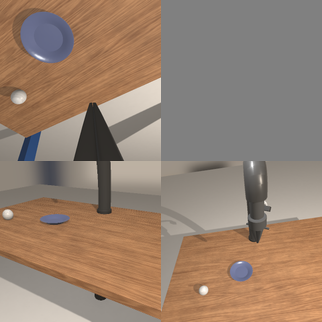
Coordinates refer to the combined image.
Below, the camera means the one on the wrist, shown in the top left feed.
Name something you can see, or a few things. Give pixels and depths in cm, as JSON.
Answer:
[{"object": "plate", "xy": [47, 37], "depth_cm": 41.3}, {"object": "ball", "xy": [18, 97], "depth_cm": 50.6}]

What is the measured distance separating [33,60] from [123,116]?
1532 millimetres

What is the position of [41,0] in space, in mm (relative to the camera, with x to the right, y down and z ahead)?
(-101, -208, 357)

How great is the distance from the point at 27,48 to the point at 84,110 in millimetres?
371

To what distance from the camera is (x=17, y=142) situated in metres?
2.075

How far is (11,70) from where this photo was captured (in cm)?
48.9

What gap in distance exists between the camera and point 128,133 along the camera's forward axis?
1.970 metres

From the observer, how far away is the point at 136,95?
1492mm

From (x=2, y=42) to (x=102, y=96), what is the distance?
41.1 cm

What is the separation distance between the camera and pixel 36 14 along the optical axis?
35.8 centimetres

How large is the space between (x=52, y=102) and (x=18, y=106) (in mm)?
152

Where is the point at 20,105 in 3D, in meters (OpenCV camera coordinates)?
(-0.263, 0.110, 0.604)

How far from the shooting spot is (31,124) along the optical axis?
694mm

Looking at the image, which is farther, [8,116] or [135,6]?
[8,116]

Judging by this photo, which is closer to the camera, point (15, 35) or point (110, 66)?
point (15, 35)

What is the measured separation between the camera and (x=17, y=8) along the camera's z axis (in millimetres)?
367

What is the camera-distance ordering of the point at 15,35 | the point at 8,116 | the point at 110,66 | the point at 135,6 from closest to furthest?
1. the point at 135,6
2. the point at 15,35
3. the point at 110,66
4. the point at 8,116

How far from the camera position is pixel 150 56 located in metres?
0.464
